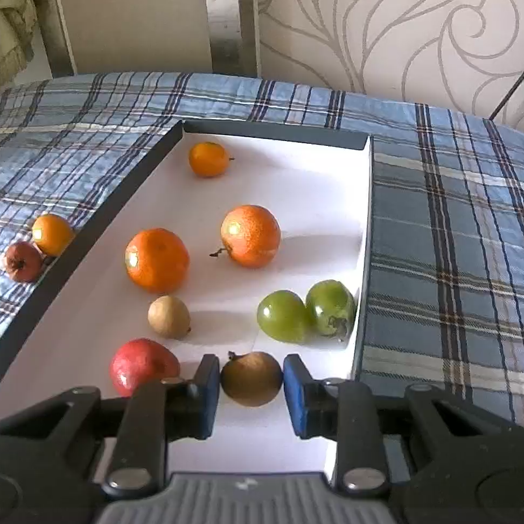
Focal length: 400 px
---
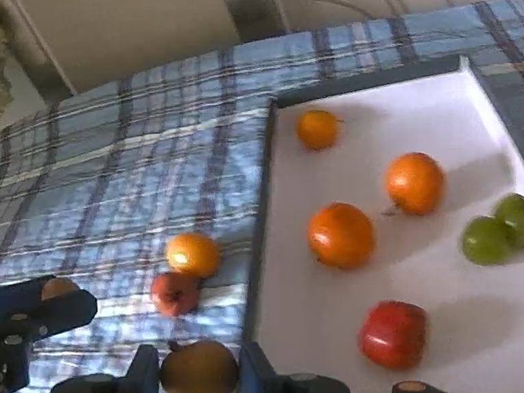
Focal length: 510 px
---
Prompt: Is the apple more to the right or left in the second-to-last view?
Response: left

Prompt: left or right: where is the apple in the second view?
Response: right

